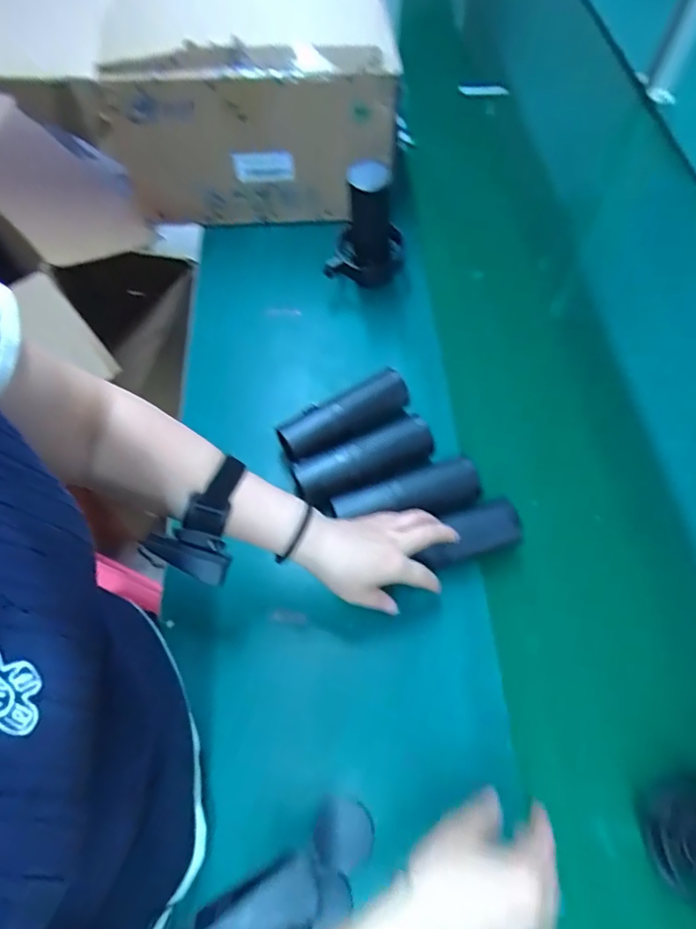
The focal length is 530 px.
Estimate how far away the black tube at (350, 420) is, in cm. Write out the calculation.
Edges: (283, 450), (406, 385)
Physical size ≈ 16.6 cm
Size in the image = √((406 - 283)² + (450 - 385)²) = 139 px
Depth = focal length × physical size / size in the image = 530 × 16.6 / 139 = 63.3 cm
